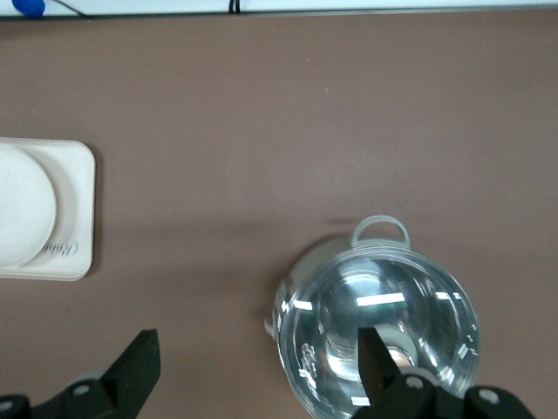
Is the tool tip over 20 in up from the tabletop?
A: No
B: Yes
A
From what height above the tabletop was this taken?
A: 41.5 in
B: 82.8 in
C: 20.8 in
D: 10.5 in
C
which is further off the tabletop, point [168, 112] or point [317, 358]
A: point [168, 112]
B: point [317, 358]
B
